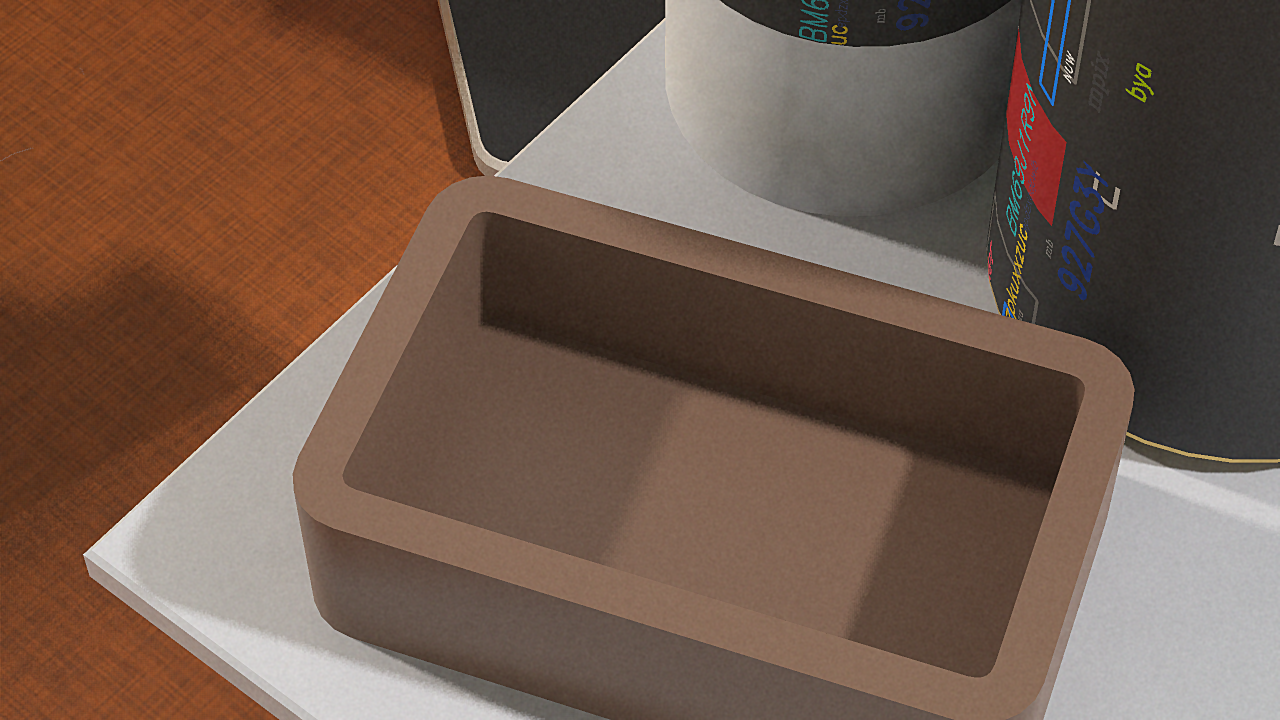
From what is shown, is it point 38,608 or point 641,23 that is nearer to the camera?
point 38,608

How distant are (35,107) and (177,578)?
319 millimetres

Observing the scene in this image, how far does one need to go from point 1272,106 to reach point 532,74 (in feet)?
1.183

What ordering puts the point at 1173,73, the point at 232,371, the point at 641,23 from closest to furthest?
the point at 1173,73
the point at 232,371
the point at 641,23

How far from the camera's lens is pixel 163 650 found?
623 mm

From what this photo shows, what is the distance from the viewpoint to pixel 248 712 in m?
0.614

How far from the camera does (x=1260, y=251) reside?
15.27 inches

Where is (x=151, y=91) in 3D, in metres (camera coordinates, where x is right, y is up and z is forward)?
(-0.121, 0.067, 0.717)

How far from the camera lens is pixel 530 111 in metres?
0.701

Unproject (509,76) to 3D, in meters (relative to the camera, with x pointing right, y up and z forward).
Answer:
(-0.032, 0.069, 0.707)

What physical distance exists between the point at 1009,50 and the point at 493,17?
0.292 m

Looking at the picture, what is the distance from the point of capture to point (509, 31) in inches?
28.19

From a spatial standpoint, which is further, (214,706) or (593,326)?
(214,706)

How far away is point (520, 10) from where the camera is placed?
720mm

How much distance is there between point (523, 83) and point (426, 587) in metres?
0.325

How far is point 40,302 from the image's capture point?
679 millimetres

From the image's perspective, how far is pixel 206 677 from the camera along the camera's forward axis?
0.619m

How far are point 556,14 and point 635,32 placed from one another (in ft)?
0.068

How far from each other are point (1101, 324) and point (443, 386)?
9.8 centimetres

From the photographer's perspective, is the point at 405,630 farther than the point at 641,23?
No

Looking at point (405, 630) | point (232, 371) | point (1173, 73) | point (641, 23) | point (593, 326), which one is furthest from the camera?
point (641, 23)

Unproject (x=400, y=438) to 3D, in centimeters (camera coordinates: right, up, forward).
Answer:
(-3.5, -1.1, 42.0)

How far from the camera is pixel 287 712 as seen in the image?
0.411m
